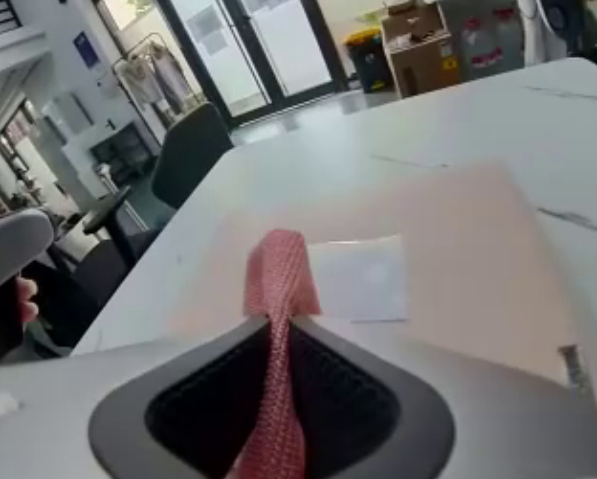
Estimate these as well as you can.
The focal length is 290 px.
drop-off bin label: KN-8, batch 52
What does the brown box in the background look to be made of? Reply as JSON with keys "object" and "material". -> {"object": "brown box", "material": "cardboard"}
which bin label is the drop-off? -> Bin KN-8
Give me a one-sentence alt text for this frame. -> A gripper holds a strip of pink fabric above a white table in a bright indoor workspace.
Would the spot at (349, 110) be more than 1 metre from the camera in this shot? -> Yes
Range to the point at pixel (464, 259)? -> About 0.20 metres from the camera.
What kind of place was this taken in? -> It looks like an indoor workspace or office with glass doors, chairs and a clothes rack.
